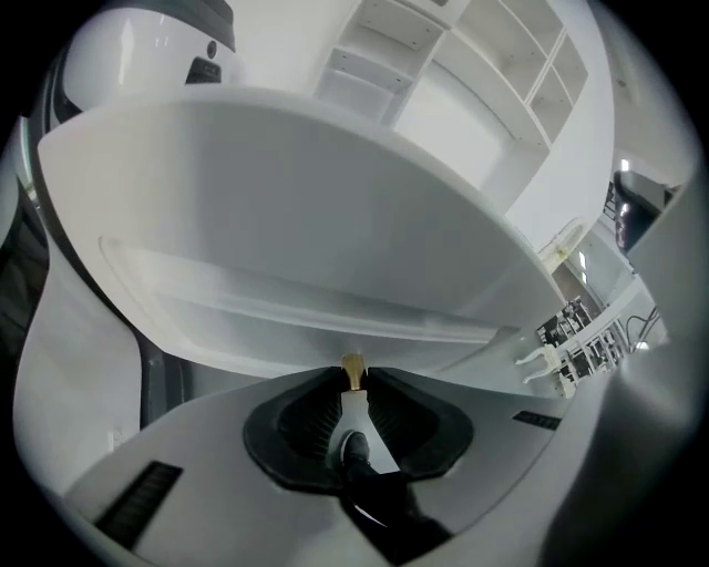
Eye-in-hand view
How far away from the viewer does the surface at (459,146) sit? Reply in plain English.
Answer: Maybe 0.623 m.
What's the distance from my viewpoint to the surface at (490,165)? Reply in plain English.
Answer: 0.674 m, roughly.
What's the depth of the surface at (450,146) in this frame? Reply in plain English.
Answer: It's about 0.629 m away.
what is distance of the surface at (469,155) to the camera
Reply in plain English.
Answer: It's roughly 0.650 m from the lens.
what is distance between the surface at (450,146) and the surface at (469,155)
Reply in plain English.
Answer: I'd say 0.129 m.
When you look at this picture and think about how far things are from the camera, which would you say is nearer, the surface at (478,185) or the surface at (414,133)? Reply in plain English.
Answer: The surface at (414,133).
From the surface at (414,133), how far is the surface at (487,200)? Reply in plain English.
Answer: Looks like 0.554 m.
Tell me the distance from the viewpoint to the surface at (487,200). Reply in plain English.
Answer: I'd estimate 0.746 m.
